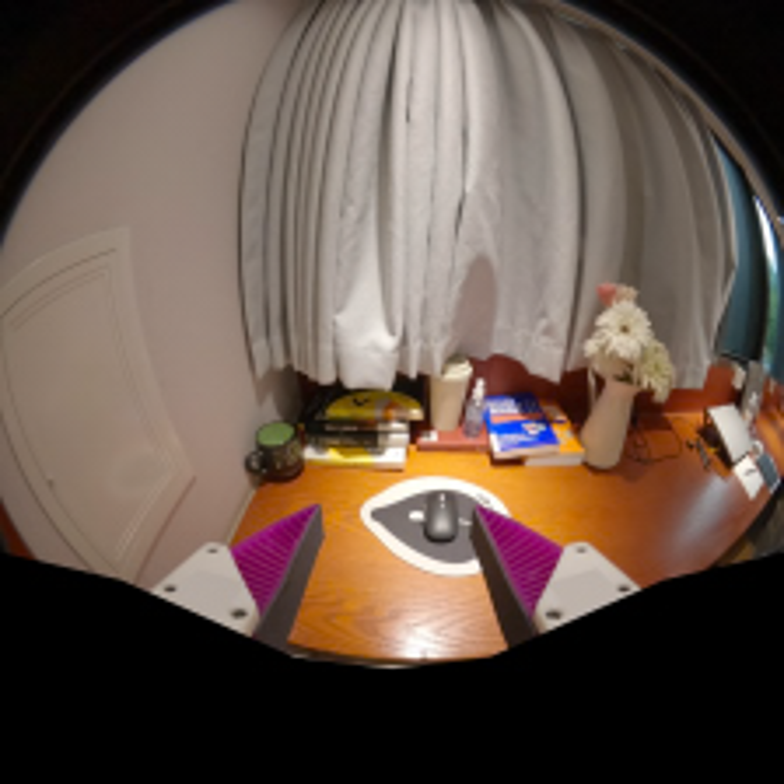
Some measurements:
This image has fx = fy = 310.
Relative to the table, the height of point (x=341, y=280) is 14.6 inches.
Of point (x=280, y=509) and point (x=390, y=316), point (x=280, y=509) is lower.
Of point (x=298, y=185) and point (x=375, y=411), point (x=298, y=185) is higher.
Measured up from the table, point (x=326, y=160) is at 22.9 inches.
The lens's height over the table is 17.8 inches.
